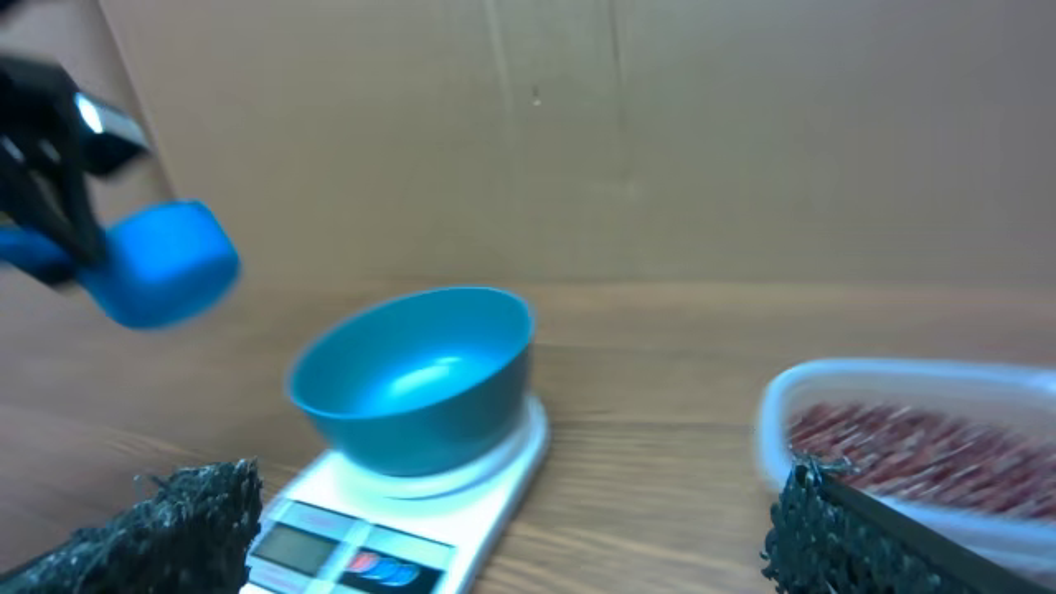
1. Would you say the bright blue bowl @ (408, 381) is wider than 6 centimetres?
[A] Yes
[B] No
[A] Yes
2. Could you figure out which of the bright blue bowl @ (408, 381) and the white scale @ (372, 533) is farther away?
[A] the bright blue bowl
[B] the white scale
[A] the bright blue bowl
